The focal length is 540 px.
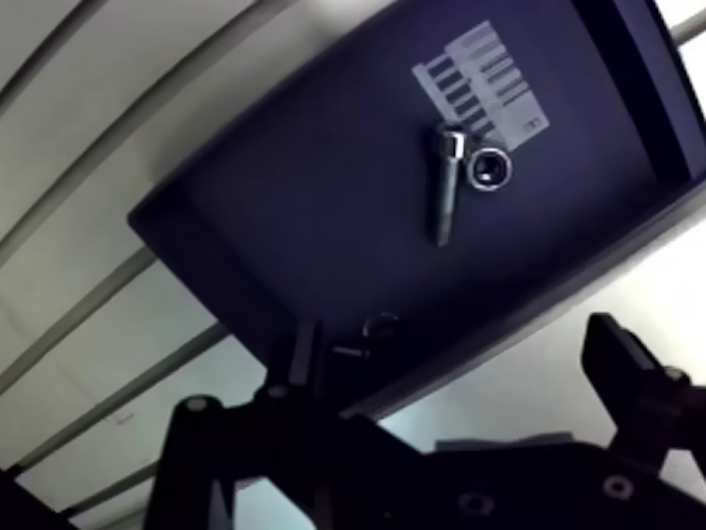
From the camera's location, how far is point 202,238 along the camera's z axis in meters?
0.215

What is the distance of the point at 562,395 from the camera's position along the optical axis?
26.3 centimetres

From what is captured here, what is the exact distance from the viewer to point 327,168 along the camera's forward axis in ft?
0.693

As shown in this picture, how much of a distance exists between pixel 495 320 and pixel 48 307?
0.215 m

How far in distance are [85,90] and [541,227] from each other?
0.202 metres

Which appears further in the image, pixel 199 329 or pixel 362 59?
pixel 199 329

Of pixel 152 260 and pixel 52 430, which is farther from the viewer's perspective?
pixel 52 430

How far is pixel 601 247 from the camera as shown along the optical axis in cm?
21.1

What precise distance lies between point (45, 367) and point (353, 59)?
0.225 m

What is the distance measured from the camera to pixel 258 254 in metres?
0.226

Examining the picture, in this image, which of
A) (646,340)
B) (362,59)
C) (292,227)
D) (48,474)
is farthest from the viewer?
(48,474)

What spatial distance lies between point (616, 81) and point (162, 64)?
7.22 inches

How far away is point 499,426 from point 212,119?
0.207 metres

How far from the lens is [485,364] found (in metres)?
0.251

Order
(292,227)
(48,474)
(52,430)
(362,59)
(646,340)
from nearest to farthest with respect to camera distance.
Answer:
(362,59) < (292,227) < (646,340) < (52,430) < (48,474)

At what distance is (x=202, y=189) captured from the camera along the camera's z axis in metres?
0.213

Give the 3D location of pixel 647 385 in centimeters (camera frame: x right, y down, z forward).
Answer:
(7.6, 3.1, 12.3)

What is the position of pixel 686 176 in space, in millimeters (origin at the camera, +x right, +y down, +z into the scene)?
(141, -38, 195)

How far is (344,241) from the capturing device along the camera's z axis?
0.225 metres

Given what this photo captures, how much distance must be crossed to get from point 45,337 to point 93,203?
92 millimetres

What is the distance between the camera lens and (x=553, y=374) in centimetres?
25.5

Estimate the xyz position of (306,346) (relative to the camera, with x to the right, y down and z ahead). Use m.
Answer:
(-0.013, 0.022, 0.149)
